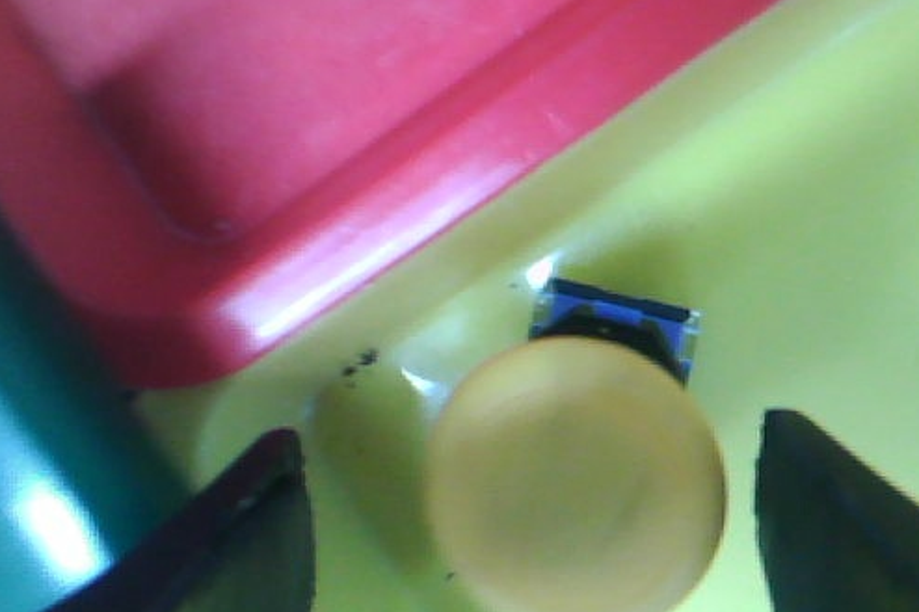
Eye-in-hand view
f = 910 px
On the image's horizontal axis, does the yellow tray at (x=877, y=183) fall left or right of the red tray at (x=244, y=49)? Right
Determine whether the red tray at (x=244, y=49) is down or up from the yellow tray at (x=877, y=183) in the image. Up
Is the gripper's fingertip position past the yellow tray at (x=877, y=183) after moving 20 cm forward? Yes
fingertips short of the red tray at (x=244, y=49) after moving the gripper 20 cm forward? No
